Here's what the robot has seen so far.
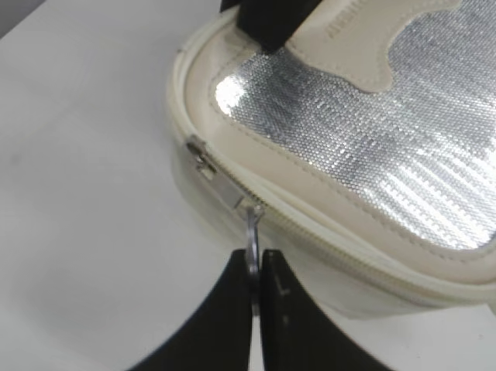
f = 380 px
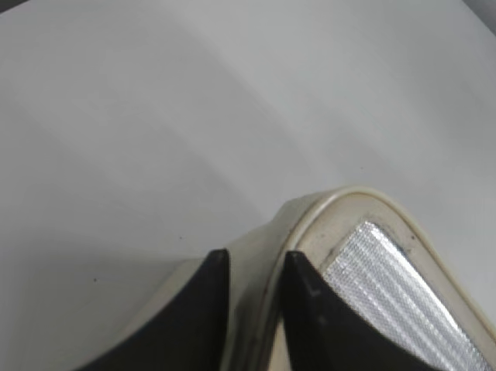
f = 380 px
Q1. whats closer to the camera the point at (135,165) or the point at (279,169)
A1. The point at (135,165)

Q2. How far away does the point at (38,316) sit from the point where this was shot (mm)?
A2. 194mm

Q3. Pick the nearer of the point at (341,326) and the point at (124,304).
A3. The point at (341,326)

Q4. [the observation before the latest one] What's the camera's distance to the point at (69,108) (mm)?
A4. 249mm

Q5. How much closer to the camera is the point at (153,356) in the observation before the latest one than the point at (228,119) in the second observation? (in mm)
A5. 196mm

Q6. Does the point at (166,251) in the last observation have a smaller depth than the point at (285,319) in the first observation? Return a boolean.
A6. False

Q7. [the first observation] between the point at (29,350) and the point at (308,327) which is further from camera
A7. The point at (29,350)

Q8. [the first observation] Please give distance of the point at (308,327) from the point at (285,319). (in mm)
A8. 5mm

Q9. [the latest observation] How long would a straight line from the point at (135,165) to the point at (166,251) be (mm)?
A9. 56mm

